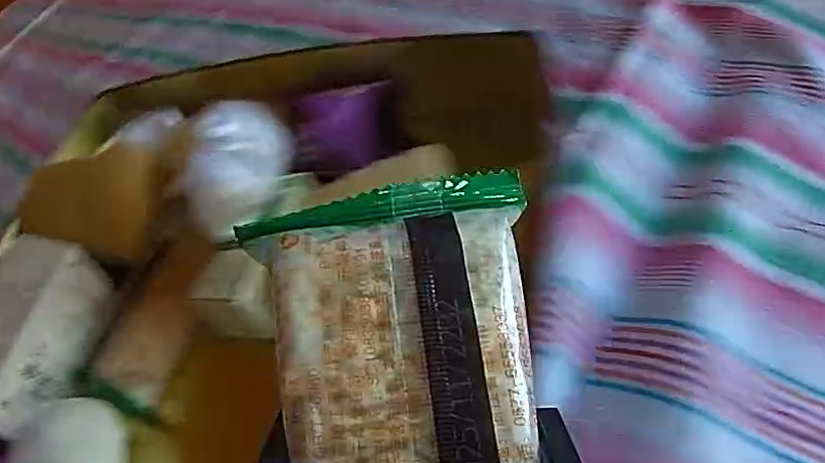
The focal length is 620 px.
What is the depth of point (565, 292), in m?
0.246
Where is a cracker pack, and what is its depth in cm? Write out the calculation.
Location: (414, 442)
Edge pixels: (291, 461), (539, 431)
Apparent size = sqrt((539 - 291)**2 + (461 - 431)**2) = 250 px
Real size ~ 4.4 cm
Distance from the camera = focal length * real size / apparent size = 620 * 4.4 / 250 = 10.9 cm
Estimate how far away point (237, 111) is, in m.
0.256
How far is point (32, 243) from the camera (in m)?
0.267
